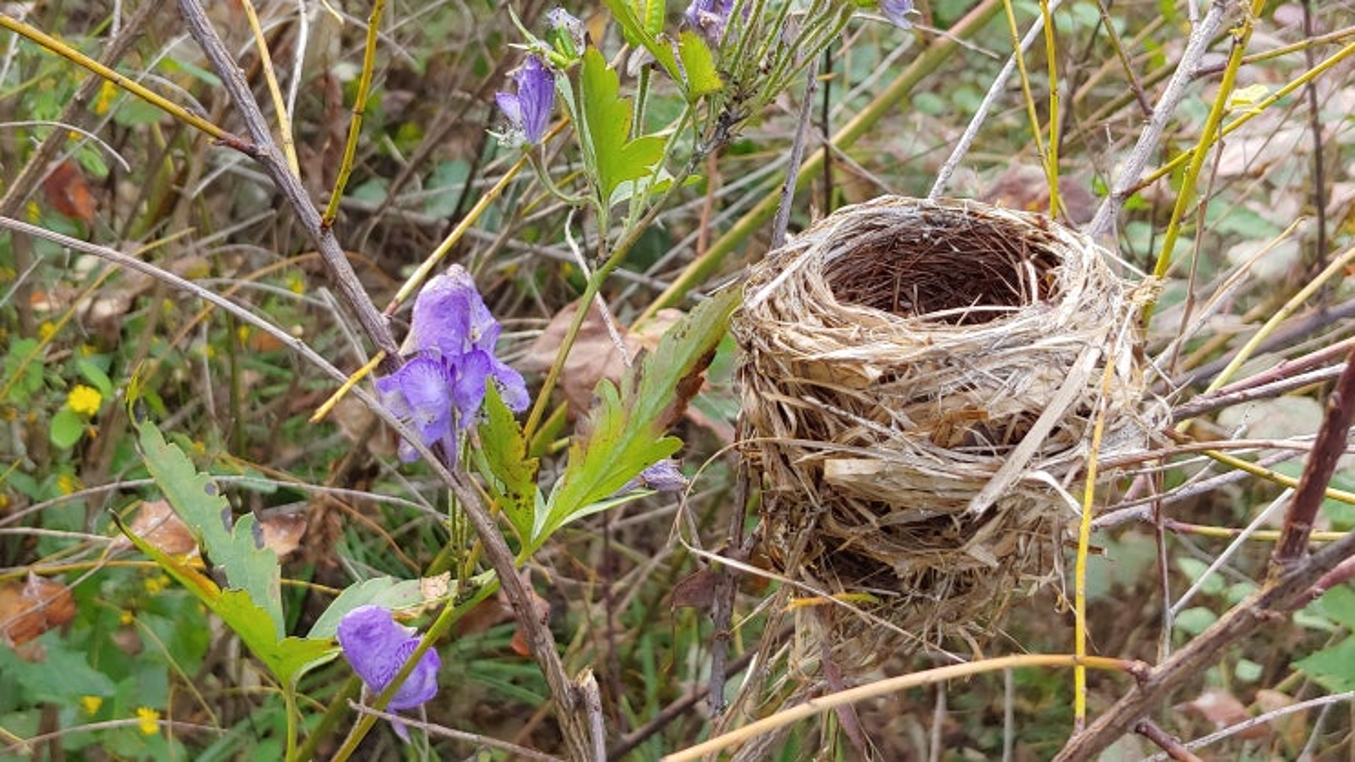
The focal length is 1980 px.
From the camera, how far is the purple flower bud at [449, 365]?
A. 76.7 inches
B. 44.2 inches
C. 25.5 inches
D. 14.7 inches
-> D. 14.7 inches
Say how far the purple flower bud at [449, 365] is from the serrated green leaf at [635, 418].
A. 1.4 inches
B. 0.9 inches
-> A. 1.4 inches
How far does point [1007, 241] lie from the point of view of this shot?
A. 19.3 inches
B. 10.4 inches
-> A. 19.3 inches
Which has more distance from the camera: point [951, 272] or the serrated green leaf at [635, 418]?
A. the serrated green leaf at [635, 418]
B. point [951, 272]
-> B. point [951, 272]
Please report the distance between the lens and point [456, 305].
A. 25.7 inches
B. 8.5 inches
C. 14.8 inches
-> C. 14.8 inches
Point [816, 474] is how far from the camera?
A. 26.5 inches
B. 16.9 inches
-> B. 16.9 inches
